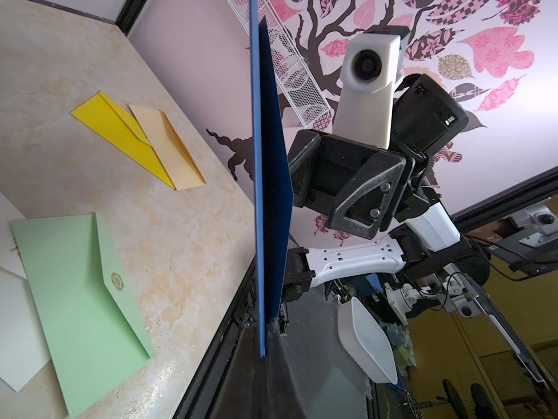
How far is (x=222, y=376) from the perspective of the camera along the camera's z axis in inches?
16.03

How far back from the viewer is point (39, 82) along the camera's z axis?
382mm

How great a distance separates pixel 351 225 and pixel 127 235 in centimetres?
36.7

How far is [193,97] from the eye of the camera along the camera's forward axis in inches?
29.27

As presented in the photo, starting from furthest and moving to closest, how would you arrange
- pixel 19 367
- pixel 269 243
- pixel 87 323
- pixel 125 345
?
1. pixel 125 345
2. pixel 87 323
3. pixel 19 367
4. pixel 269 243

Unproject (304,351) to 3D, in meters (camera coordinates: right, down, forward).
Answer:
(0.057, 0.321, 0.610)

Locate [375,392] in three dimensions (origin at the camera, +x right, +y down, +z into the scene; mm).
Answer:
(286, 517, 783)

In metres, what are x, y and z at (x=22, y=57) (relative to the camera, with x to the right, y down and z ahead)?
(-0.446, -0.247, 0.376)

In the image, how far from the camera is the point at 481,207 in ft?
2.26

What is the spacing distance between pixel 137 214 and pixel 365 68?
40.9 cm

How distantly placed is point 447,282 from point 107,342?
0.58m

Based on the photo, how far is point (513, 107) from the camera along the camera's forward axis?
1.989 ft

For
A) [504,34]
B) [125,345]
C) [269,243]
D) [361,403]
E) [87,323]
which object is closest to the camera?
[269,243]

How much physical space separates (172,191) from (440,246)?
1.706ft

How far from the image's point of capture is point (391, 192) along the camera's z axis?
20.2 cm

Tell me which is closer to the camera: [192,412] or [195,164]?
[192,412]

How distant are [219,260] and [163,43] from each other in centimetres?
64.2

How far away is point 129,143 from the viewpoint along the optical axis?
481mm

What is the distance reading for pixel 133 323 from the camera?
1.087 feet

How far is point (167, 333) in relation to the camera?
0.36m

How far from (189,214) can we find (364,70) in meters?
0.44

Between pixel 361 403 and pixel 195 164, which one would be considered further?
pixel 361 403
